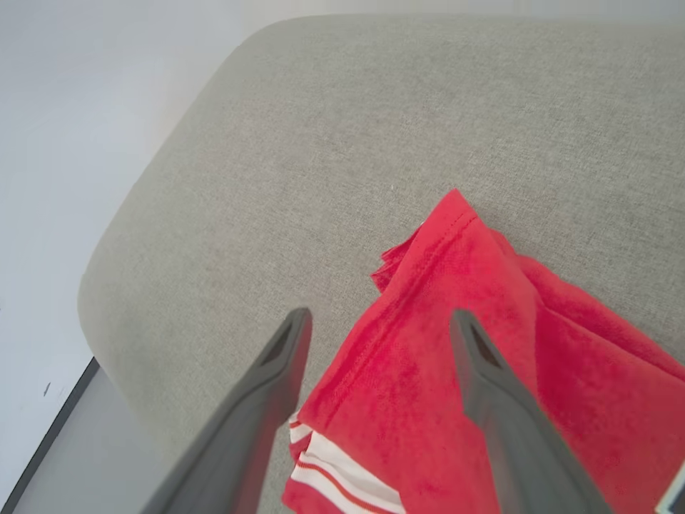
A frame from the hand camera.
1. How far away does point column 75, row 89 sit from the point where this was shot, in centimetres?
Roughly 68.9 cm.
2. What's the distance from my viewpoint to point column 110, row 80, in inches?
The depth is 27.8 in.
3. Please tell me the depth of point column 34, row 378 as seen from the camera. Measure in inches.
It's about 35.3 in away.
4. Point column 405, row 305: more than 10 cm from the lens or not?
Yes.
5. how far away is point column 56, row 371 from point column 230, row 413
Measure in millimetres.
Around 1137 mm, point to point.
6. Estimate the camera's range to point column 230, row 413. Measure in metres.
Estimated at 0.071 m.
